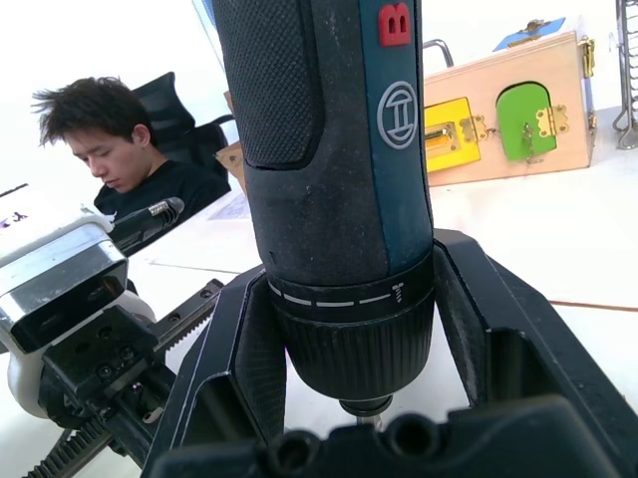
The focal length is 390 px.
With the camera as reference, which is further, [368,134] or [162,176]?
[162,176]

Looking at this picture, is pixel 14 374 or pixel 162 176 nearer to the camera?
pixel 14 374

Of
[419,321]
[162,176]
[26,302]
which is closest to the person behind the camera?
[419,321]

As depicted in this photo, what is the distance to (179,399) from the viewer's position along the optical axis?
6.0cm

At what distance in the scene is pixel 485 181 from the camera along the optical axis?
0.413 meters

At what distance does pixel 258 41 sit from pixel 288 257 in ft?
0.120

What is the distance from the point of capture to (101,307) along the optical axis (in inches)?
5.58

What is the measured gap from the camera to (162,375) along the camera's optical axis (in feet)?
0.487

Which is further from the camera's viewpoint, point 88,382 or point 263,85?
point 88,382

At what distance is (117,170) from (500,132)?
850 millimetres

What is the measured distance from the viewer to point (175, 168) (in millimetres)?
956

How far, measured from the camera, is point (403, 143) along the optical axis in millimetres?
67

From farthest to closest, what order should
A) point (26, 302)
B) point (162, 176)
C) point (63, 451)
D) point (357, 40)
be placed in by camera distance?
point (162, 176) → point (63, 451) → point (26, 302) → point (357, 40)

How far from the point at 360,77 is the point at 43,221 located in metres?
0.115

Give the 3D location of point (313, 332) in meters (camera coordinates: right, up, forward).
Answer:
(-0.001, -0.019, 0.078)

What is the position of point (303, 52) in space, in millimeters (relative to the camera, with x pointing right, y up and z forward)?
(-3, 28, 58)

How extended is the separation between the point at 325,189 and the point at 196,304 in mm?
132

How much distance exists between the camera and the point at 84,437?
0.531 feet

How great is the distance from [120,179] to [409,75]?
998 mm

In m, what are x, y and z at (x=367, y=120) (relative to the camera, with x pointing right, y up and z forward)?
(0.007, 0.019, 0.062)

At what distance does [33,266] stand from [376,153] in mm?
113

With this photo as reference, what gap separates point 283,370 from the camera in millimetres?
86

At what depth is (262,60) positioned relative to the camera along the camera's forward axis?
61 millimetres
